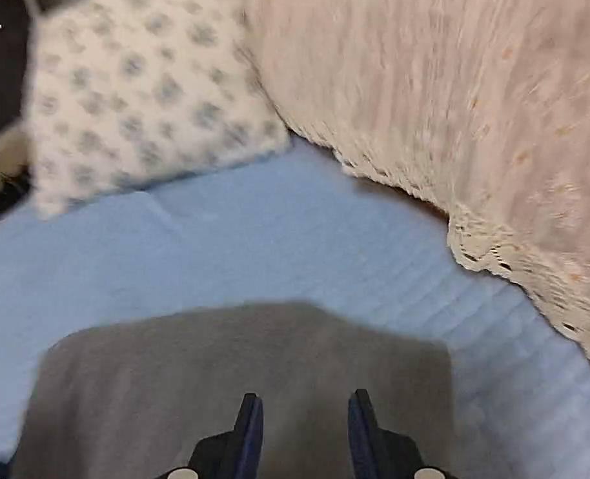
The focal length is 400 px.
Depth to pixel <91, 408>, please. Use centimeters.
24.6 cm

What is the distance between the camera and pixel <518, 413>? Use centimeters.
21.8 cm

Check whether the distance from the camera to pixel <354, 97> is below 20 cm.
no

For this image, determine the depth of pixel <514, 174>. Use centimeters.
25.2 cm

From the camera, how far is pixel <266, 120>? Use centimeters.
53.6 cm

Estimate how far from the lens pixel <42, 280> is. Use centimeters.
45.3 cm

Find out if pixel <427, 69> is farther than 20 cm from the camera
yes

